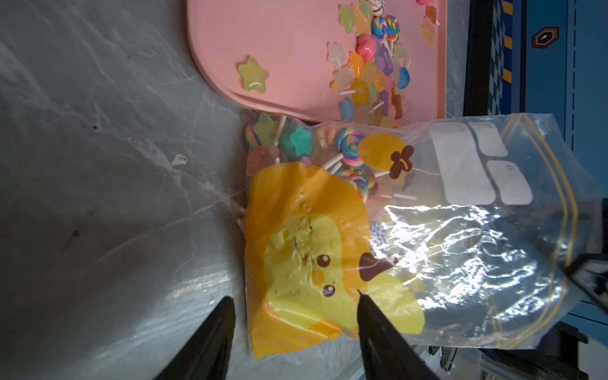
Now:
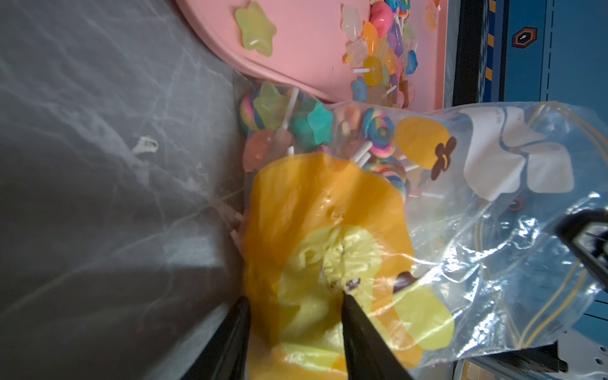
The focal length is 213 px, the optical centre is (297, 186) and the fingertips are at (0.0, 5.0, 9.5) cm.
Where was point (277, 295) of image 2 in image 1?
[264, 261]
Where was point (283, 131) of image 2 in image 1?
[274, 147]
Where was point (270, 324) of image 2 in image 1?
[261, 283]
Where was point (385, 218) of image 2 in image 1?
[344, 208]
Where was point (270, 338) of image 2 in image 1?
[261, 295]
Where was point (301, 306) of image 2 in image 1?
[281, 271]
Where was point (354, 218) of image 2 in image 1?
[320, 208]
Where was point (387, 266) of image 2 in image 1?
[348, 246]
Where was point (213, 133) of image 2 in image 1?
[223, 150]
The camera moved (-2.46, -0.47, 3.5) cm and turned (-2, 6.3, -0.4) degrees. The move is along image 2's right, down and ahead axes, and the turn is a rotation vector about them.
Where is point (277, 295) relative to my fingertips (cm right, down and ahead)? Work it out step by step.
Match in image 1: (264, 261)
Lens distortion: small
Corrected for the turn = (264, 261) rotated by (2, -6.3, 0.4) degrees = (240, 254)
Parallax in y = 254 - 295 = -41 px
Pixels from centre = 254 - 186 = 68 px
Depth = (focal length · move down - pixels from centre · move ahead) / parallax = (213 · (-0.47) - 68 · 3.5) / (-41) = (-100.11 - 238) / (-41) = -338.11 / (-41) = 8.2 cm
Right of the camera ≈ -0.8 cm
Down from the camera ≈ 3.9 cm
From the fingertips = (right, down, depth) - fingertips = (-0.8, 3.9, 8.2) - (0.0, 5.0, 9.5) = (-0.8, -1.1, -1.3) cm
Between the fingers? maybe
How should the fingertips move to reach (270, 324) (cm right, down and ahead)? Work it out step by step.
Match in image 1: (261, 283)
Lens distortion: small
Corrected for the turn = (261, 283) rotated by (2, -6.3, 0.4) degrees = (236, 276)
Parallax in y = 276 - 324 = -48 px
Pixels from centre = 276 - 186 = 90 px
Depth = (focal length · move down - pixels from centre · move ahead) / parallax = (213 · (-0.47) - 90 · 3.5) / (-48) = (-100.11 - 315) / (-48) = -415.11 / (-48) = 8.6 cm
Right of the camera ≈ -1.1 cm
Down from the camera ≈ 5.2 cm
From the fingertips = (right, down, depth) - fingertips = (-1.1, 5.2, 8.6) - (0.0, 5.0, 9.5) = (-1.1, 0.2, -0.9) cm
Between the fingers? yes
